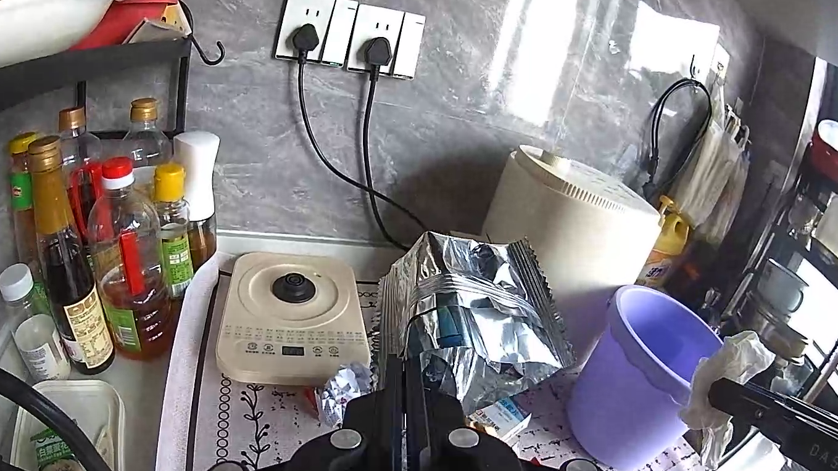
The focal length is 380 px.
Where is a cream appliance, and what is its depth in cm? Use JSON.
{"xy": [291, 320], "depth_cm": 43.1}
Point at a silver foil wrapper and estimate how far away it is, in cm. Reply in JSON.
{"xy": [469, 306], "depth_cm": 12.8}
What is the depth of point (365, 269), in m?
0.583
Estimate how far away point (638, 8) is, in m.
0.427
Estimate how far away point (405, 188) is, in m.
0.544
